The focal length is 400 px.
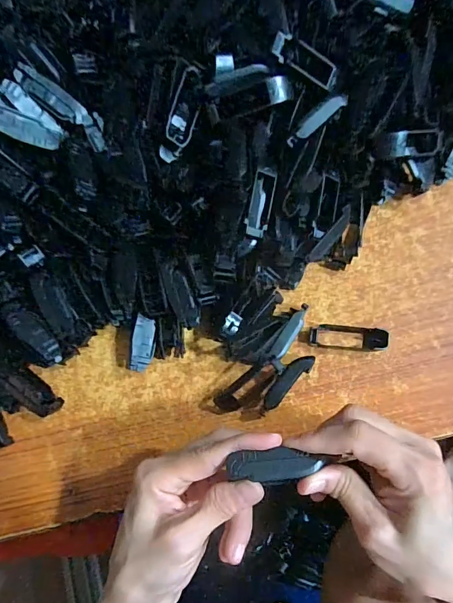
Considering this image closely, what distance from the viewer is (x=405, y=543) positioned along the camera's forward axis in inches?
6.80

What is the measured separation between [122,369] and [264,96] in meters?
0.214

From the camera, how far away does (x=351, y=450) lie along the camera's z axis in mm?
186

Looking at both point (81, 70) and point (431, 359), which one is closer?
point (431, 359)

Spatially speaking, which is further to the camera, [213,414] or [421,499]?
[213,414]

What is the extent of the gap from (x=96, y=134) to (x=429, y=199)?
24.6 centimetres

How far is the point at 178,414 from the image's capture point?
0.301 metres

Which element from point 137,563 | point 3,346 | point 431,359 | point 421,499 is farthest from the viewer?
point 3,346

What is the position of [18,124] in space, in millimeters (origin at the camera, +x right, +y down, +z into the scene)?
(-137, -112, 322)

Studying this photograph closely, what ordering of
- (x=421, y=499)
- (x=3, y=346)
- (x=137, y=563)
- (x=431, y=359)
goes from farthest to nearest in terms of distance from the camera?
(x=3, y=346) → (x=431, y=359) → (x=137, y=563) → (x=421, y=499)

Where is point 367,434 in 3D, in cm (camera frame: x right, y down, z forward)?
(7.1, 6.7, 18.7)

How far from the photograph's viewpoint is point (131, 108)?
0.321 meters

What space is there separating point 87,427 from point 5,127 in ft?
0.691

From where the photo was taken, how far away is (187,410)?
300 mm

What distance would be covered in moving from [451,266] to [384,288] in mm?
52

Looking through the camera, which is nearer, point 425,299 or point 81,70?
point 425,299

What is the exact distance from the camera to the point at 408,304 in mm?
298

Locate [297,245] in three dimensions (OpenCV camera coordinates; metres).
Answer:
(0.052, -0.036, 0.297)

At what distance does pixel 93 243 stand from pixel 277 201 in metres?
0.128

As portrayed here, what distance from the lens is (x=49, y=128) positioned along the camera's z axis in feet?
1.090

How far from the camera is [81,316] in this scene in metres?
0.307

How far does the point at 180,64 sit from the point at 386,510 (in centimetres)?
30.7

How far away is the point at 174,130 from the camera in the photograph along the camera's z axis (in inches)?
12.02
